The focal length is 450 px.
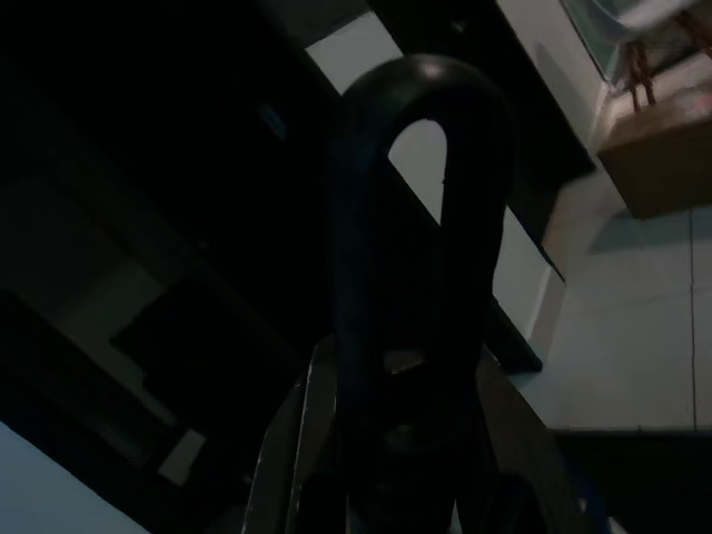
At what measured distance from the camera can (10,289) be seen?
0.817 m

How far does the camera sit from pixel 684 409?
2.864ft

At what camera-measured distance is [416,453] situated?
71mm

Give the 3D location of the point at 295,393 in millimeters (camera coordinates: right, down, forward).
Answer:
(-10, 22, 75)

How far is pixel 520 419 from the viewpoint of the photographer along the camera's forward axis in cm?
7.0

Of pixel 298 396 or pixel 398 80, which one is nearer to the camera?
pixel 398 80

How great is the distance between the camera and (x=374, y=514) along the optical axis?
7.8 centimetres

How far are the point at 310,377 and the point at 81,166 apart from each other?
1.005 metres

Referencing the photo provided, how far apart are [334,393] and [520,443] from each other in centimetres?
3.0

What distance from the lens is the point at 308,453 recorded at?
0.066 metres

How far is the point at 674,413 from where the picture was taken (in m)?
0.880

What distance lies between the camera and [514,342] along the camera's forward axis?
1.180 metres

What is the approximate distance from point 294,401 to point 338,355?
0.013 m

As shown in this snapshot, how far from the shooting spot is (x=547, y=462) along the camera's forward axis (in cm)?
6.5

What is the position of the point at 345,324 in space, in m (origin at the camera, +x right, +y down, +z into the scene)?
(-0.001, 0.008, 0.062)

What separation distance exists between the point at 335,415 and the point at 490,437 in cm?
2.4

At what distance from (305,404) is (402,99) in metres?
0.049

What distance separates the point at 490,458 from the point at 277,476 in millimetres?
31

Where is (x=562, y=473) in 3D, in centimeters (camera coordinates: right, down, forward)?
(3.0, 3.0, 6.5)
